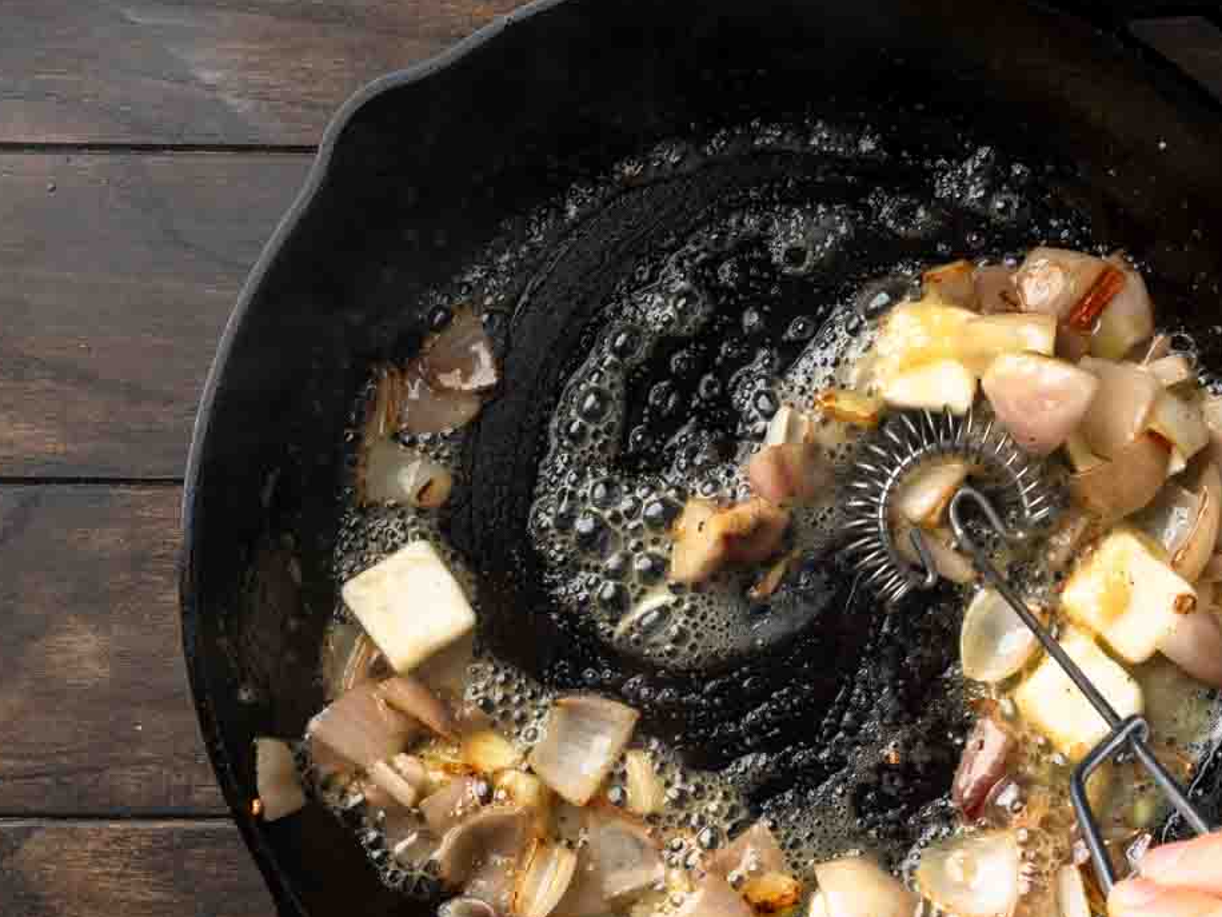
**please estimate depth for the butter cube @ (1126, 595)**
61.9 centimeters.

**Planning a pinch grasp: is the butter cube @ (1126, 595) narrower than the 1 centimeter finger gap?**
No.

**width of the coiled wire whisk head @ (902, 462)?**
5.1 centimeters.

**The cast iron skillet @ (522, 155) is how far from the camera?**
63.5 centimeters.

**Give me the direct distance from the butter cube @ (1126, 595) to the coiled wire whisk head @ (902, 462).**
6.7 centimeters.

